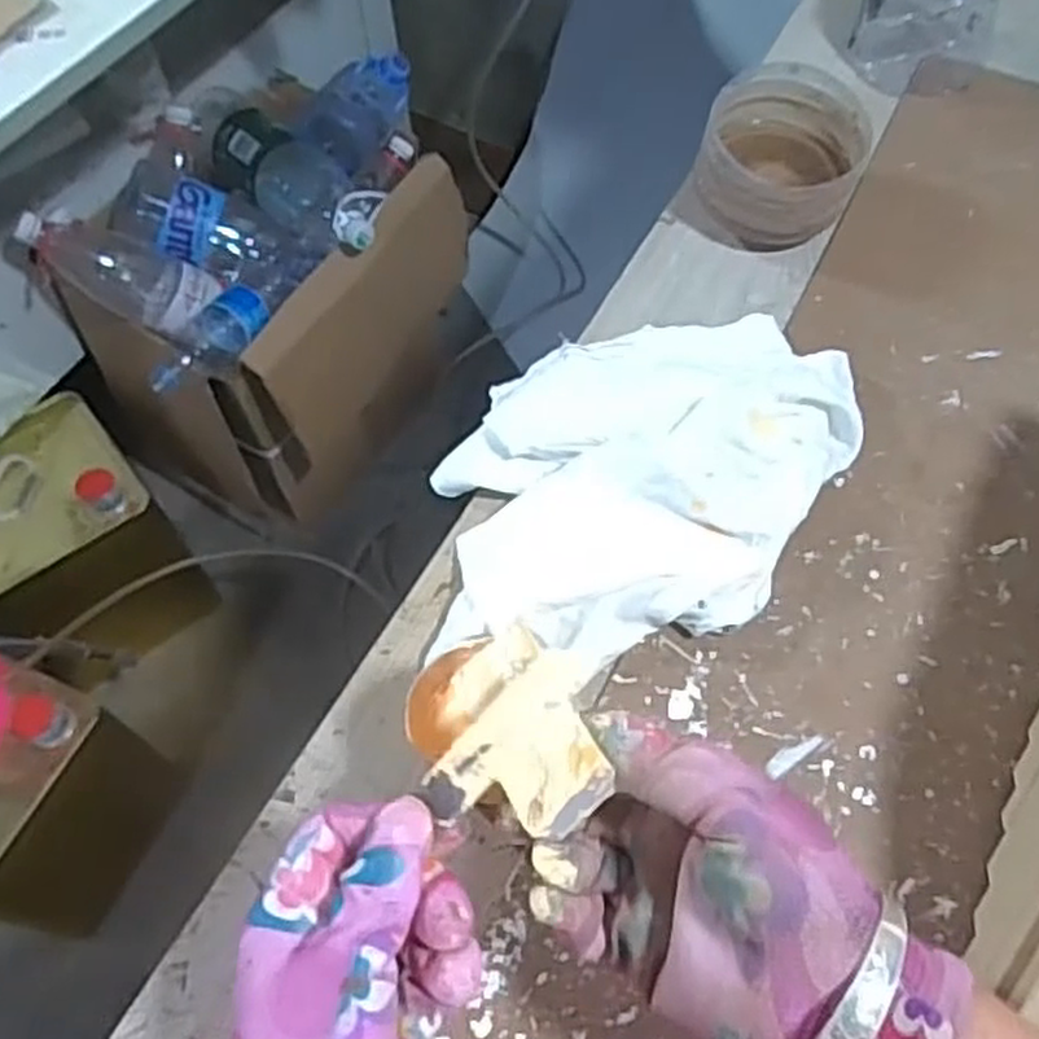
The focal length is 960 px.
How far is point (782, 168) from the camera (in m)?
0.581
